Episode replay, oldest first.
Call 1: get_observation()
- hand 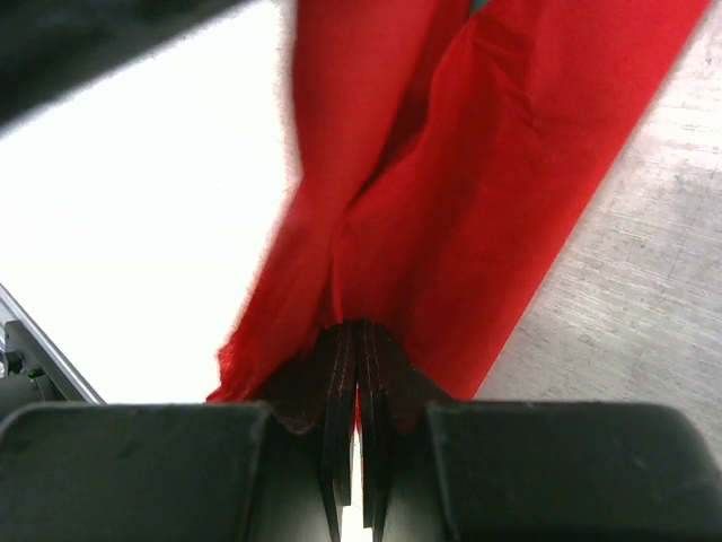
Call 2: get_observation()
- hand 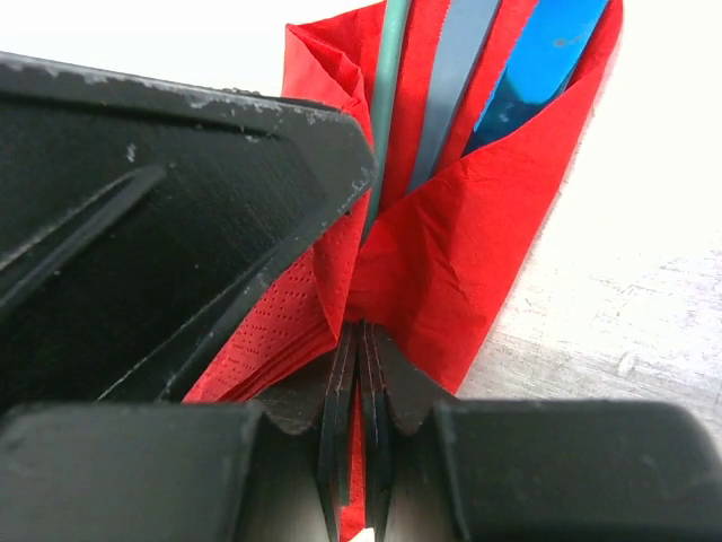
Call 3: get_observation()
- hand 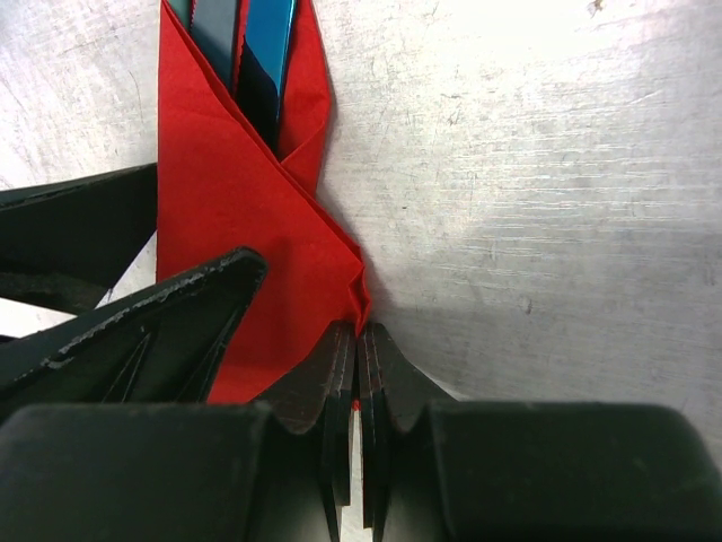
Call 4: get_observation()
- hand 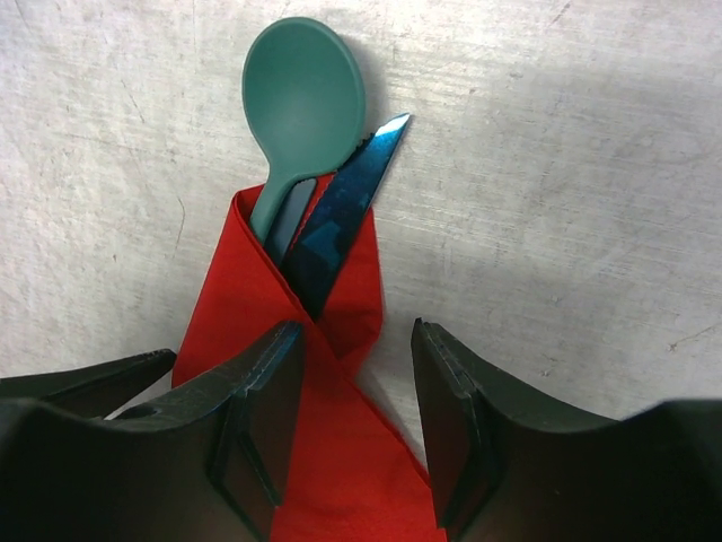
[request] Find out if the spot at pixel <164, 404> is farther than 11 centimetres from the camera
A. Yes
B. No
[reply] B
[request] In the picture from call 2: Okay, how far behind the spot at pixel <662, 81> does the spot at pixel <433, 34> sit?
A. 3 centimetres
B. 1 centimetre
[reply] A
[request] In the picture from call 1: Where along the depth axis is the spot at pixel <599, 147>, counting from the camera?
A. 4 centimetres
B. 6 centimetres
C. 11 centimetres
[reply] C
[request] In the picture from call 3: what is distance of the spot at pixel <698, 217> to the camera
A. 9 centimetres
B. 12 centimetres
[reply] A
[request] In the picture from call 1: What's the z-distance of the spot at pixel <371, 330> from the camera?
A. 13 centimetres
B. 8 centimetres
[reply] A
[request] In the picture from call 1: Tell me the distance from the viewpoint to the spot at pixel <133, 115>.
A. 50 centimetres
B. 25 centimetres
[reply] B
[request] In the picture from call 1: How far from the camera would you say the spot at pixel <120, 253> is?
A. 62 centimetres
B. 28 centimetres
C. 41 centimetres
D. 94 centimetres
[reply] B
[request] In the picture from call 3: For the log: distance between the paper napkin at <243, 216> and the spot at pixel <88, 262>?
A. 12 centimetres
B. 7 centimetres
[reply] B
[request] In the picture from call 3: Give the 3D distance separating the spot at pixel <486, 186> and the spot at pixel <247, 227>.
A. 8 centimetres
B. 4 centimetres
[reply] A
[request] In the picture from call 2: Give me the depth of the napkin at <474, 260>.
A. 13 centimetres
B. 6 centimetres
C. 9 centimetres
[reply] A
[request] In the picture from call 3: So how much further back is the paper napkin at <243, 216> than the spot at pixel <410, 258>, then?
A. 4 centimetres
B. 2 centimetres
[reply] B
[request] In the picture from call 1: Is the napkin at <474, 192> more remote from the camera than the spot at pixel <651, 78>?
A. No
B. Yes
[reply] B
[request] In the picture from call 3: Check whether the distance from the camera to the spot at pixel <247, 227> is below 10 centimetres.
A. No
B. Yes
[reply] A
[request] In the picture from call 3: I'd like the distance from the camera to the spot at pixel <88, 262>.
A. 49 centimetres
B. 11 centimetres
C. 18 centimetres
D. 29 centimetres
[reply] C
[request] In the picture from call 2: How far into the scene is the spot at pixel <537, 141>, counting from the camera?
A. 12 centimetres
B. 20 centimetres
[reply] A
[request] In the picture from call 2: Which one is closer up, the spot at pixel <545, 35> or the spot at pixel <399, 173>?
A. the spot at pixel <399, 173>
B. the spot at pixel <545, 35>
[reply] B
